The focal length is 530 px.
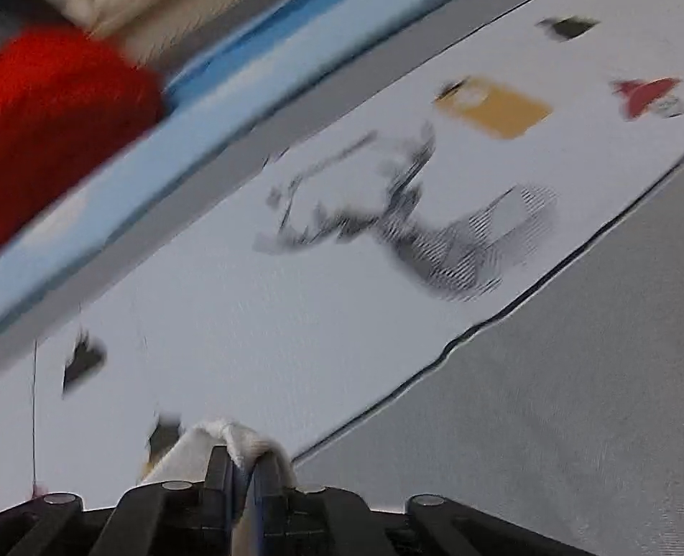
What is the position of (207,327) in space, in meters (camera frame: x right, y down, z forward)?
(-0.106, 0.038, 0.415)

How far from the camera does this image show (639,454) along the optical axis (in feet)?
0.72

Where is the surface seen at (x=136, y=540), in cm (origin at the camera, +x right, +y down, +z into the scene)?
(-2.9, 3.9, 6.9)

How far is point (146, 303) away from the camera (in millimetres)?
474

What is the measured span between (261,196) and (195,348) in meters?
0.18

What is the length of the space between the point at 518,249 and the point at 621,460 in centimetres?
15.5

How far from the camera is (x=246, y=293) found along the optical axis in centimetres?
42.3

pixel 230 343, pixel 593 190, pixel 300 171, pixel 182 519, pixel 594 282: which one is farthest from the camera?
pixel 300 171

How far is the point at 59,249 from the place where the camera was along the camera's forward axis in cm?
62.1

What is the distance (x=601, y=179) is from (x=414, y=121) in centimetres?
19.7

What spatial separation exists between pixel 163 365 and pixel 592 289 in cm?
31.8

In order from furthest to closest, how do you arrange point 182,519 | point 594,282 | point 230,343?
point 230,343 → point 594,282 → point 182,519

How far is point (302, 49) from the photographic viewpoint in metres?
0.68

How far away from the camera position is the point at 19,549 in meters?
0.06

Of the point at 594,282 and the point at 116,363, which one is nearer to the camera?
the point at 594,282

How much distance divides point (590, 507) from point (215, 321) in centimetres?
30.5

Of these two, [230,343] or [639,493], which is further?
[230,343]

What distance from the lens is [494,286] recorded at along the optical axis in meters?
0.33

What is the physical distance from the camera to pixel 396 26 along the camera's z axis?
649 millimetres

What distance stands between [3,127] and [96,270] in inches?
11.52

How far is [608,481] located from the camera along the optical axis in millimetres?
219

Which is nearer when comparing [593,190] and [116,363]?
[593,190]

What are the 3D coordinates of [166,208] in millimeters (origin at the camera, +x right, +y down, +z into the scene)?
(-197, -82, 586)
